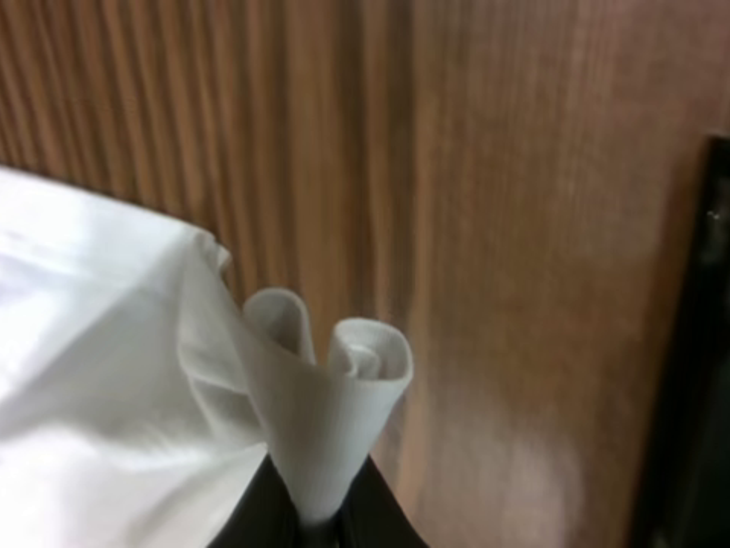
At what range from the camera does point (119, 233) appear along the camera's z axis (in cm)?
14.8

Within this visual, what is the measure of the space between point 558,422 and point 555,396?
1.2 centimetres

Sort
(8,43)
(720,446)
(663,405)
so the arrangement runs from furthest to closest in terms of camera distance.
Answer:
1. (663,405)
2. (720,446)
3. (8,43)

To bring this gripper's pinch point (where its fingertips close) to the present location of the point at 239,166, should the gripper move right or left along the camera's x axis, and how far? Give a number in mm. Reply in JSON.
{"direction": "left", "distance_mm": 29}

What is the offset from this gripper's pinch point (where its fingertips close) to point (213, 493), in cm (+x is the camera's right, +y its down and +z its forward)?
(-5.0, 5.0, 9.0)

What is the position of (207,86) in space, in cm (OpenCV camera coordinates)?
(-4.4, -5.3, 13.5)

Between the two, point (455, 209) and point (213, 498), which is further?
point (213, 498)

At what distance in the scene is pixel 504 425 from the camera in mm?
184

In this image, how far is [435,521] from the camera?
0.655 feet

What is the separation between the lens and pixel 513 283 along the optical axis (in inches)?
6.44

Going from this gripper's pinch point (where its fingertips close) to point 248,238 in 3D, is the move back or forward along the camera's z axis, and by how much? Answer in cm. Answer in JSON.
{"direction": "forward", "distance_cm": 5.8}

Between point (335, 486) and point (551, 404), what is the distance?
13.3cm

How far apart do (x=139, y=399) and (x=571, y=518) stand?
0.174 m

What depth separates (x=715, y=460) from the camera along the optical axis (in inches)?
6.19

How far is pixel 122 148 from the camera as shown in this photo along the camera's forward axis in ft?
0.458

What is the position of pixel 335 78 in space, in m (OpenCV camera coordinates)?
(-0.008, -0.055, 0.137)

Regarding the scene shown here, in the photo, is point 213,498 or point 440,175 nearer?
point 440,175

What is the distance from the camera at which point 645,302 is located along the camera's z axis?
6.64 inches

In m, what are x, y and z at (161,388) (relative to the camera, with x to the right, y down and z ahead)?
(-0.072, 0.041, 0.169)

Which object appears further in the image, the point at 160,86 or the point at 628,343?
the point at 628,343

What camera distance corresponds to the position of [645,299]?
169 millimetres

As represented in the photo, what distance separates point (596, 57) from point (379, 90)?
2.37 inches

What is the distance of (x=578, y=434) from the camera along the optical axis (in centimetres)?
18.7

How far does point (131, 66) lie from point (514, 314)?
139 millimetres

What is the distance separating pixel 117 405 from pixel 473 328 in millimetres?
128

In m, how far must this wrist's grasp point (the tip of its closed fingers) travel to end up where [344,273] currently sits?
0.073

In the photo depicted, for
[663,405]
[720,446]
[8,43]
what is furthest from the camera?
[663,405]
